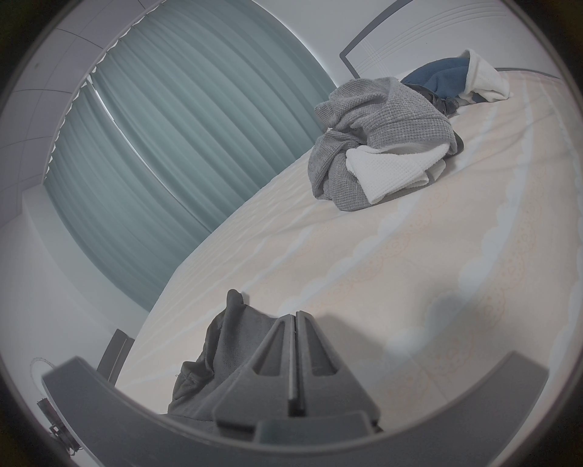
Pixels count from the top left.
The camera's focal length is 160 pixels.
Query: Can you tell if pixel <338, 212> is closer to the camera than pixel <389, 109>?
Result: No
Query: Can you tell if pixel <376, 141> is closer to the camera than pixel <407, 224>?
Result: No
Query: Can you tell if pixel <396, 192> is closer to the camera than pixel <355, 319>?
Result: No
